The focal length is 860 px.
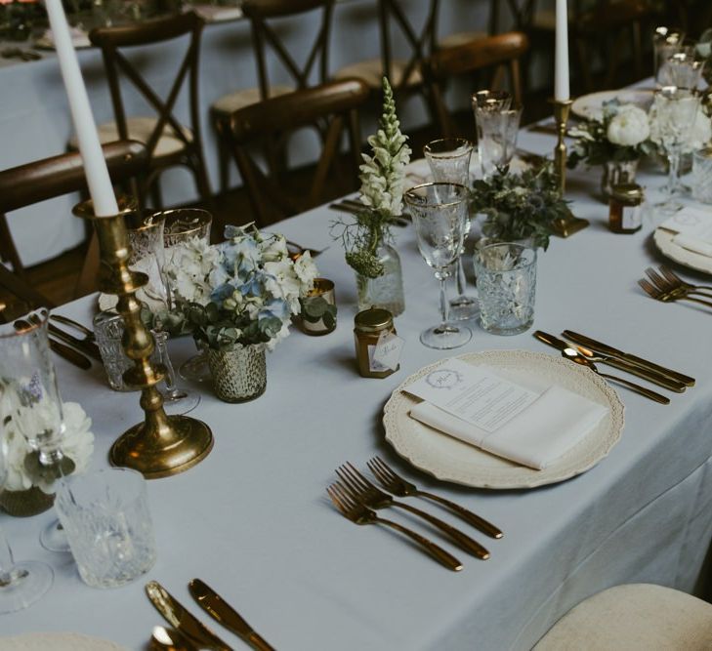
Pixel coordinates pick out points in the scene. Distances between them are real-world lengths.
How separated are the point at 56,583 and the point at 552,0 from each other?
193 inches

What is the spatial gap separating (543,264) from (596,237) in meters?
0.15

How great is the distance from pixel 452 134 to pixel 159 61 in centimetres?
153

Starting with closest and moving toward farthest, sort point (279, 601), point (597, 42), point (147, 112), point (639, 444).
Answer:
point (279, 601)
point (639, 444)
point (147, 112)
point (597, 42)

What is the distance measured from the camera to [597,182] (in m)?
1.82

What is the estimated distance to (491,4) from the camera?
4.47 meters

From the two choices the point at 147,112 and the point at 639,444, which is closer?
the point at 639,444

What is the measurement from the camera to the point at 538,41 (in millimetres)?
4926

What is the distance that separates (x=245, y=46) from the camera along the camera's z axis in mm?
3771

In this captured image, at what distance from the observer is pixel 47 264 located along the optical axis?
3.44 m

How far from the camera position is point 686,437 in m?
1.07

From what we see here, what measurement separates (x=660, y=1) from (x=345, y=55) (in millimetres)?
2161

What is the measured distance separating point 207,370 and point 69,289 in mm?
2162

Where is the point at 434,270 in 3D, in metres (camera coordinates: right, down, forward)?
(0.12, -0.09, 1.37)

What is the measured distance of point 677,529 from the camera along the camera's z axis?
114cm

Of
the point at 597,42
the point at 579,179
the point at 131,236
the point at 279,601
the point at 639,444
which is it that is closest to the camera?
the point at 279,601

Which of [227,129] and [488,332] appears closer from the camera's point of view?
[488,332]

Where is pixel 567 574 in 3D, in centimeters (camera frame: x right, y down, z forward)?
(24, 28, 96)

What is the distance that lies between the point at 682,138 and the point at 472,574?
110 centimetres

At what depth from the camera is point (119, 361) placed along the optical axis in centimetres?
123

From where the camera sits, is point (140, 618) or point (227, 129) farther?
point (227, 129)

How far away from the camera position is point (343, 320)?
1361 millimetres

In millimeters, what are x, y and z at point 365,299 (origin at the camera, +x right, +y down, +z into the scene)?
(15, -41, 1342)
